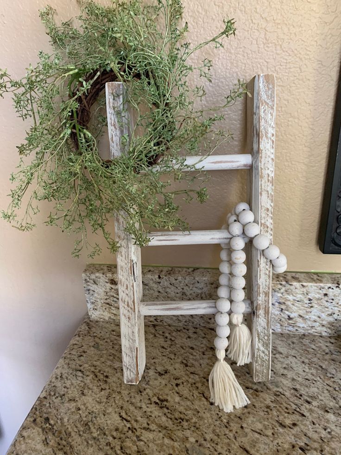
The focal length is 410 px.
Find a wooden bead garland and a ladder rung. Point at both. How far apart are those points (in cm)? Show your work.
Wooden bead garland: at (236, 304), depth ≈ 59.6 cm
Ladder rung: at (182, 308), depth ≈ 61.5 cm
Difference across the image ≈ 7.8 cm
Depth difference = 61.5 - 59.6 = 1.9 cm
Total distance = sqrt(difference across the image^2 + depth difference^2) = sqrt(7.8^2 + 1.9^2) = 8.0 cm
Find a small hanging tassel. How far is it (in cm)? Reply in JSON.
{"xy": [225, 386], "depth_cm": 59.5}
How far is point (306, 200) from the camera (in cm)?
66.5
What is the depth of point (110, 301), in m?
0.755
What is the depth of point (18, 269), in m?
0.774
